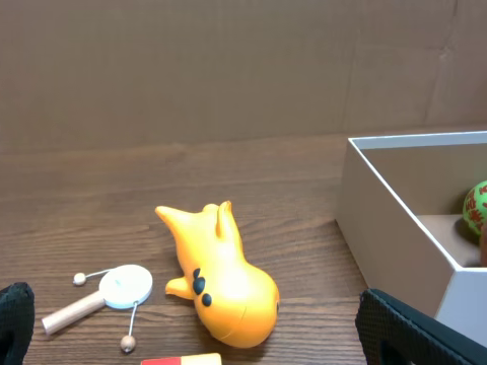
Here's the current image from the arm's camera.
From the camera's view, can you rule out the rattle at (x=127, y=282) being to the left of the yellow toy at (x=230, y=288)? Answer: No.
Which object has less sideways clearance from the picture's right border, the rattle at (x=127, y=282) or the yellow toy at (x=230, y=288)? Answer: The yellow toy.
